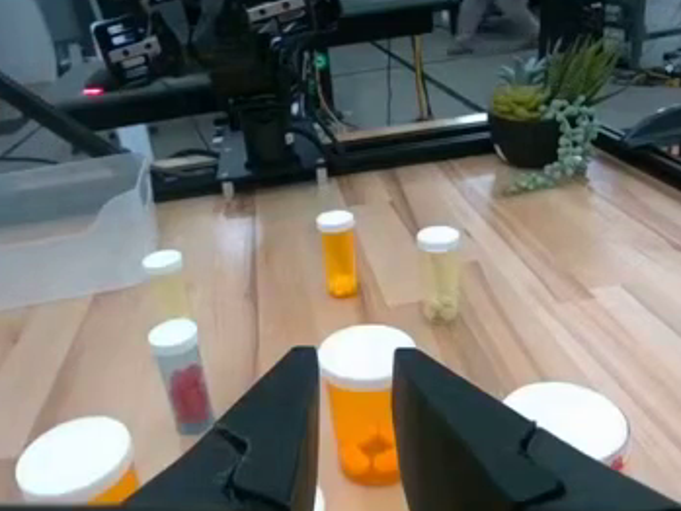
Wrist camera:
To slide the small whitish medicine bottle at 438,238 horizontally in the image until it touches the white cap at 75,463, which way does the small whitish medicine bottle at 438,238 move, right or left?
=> Left
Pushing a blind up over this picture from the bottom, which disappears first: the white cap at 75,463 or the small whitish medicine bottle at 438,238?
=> The white cap
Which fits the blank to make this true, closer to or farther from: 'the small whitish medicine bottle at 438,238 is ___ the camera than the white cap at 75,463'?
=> Farther from
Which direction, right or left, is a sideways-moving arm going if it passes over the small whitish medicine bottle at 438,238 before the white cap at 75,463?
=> Left
